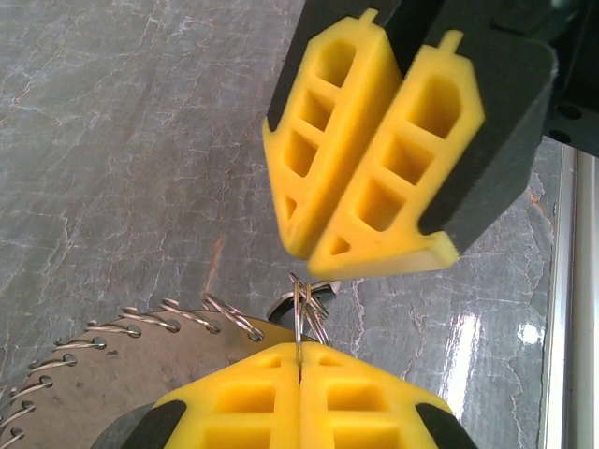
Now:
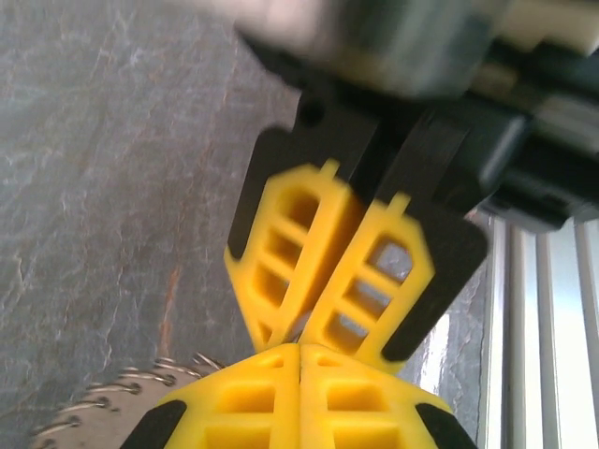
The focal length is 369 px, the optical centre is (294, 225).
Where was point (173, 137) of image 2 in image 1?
[220, 106]
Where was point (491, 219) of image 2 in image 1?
[557, 207]
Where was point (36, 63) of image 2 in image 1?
[88, 28]
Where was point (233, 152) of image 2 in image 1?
hidden
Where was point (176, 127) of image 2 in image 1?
[223, 96]
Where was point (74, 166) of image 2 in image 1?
[121, 130]
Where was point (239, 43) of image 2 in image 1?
[289, 14]
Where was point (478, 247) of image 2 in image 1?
moved
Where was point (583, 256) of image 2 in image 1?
out of view
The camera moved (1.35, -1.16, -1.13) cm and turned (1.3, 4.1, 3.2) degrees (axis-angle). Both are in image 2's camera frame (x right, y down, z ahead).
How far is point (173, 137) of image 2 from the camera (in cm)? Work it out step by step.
Match in image 1: (220, 106)
Lens distortion: small
Without the rotation = (220, 106) rotated by (-1.3, -4.1, -3.2) degrees = (186, 118)
Parallax in y = 118 - 137 = -19 px
Pixels from centre = 118 - 225 = -107 px
Depth = (focal length * move down - pixels from centre * move ahead) / parallax = (369 * (-1.16) - (-107) * (-1.13)) / (-19) = (-428.04 - 120.91) / (-19) = -548.95 / (-19) = 28.9 cm
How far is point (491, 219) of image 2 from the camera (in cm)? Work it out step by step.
Match in image 1: (557, 207)
Lens distortion: small
Without the rotation = (557, 207) rotated by (-1.3, -4.1, -3.2) degrees = (518, 203)
Parallax in x = 518 - 491 = 27 px
Pixels from centre = 518 - 294 = 224 px
Depth = (focal length * move right - pixels from centre * move ahead) / parallax = (369 * 1.35 - 224 * (-1.13)) / 27 = (498.15 - (-253.12)) / 27 = 751.27 / 27 = 27.8 cm
